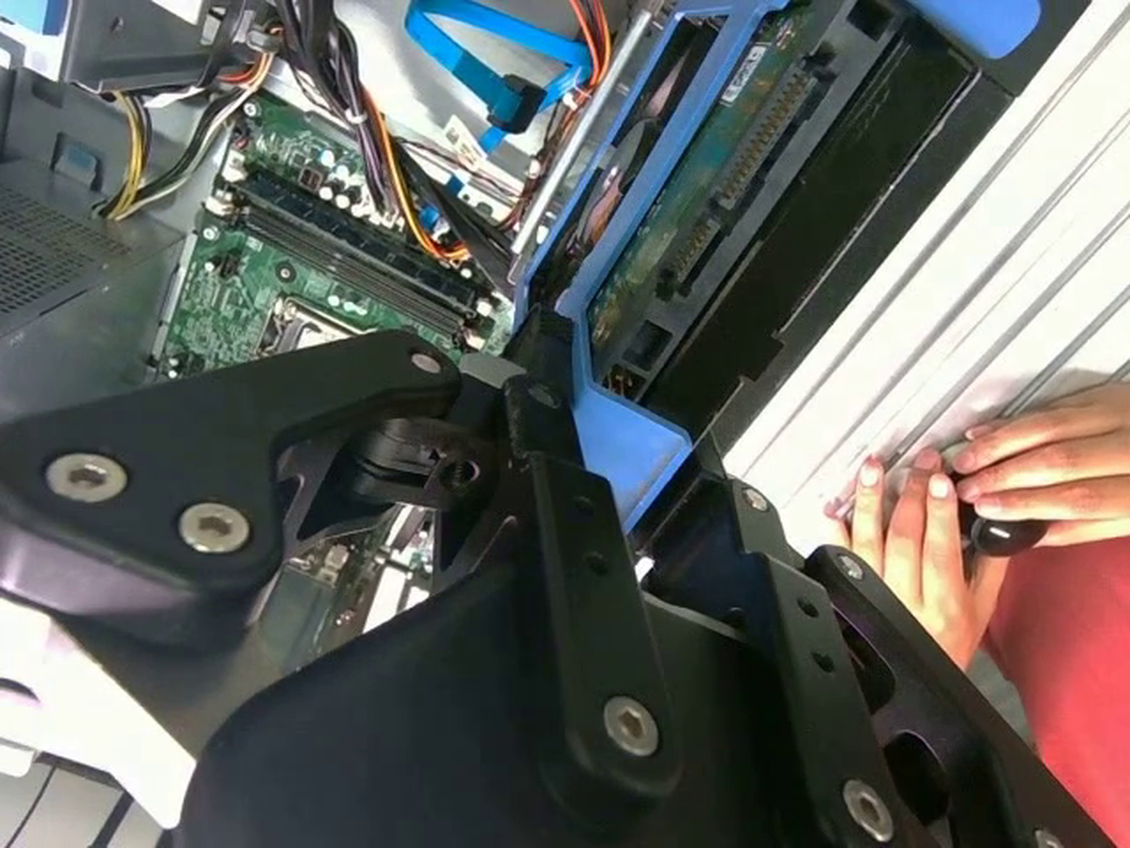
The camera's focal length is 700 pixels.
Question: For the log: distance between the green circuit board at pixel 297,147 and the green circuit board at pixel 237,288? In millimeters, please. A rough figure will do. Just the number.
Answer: 91

